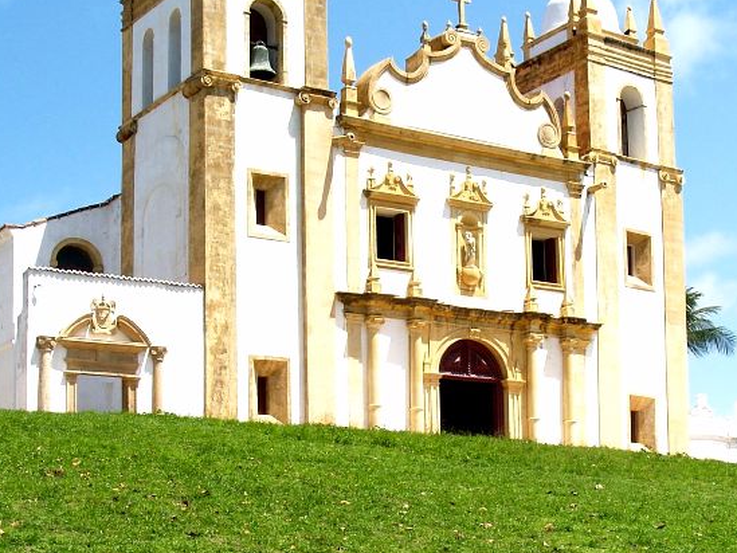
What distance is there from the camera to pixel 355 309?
3353 cm

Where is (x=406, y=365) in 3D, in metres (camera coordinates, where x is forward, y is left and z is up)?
(34.04, -0.83, -1.97)

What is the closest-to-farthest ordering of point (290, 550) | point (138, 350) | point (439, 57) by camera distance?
point (290, 550)
point (138, 350)
point (439, 57)

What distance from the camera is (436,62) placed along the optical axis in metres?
36.5

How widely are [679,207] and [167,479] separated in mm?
22341

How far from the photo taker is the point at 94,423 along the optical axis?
23.7m

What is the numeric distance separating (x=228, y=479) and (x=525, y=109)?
769 inches

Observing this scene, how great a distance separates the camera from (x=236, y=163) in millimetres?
32745

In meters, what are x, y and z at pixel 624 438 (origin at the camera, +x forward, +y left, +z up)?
(36.43, -6.11, -3.84)

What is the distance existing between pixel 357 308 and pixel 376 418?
242 centimetres

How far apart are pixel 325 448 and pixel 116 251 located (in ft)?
41.9

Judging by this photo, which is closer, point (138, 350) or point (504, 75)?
point (138, 350)

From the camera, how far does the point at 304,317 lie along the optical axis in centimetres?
3286

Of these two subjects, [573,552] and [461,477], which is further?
[461,477]

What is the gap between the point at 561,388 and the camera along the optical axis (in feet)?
118

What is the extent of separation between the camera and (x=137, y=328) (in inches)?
1214

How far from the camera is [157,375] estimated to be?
30.9m

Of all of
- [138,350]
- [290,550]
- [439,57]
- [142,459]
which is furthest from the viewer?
[439,57]

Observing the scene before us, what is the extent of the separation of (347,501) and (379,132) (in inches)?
650

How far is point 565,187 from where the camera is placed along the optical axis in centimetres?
3757

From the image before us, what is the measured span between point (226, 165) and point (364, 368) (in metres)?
5.23

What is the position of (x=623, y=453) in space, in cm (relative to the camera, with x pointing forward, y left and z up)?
(2968, -496, -342)

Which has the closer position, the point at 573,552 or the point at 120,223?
the point at 573,552
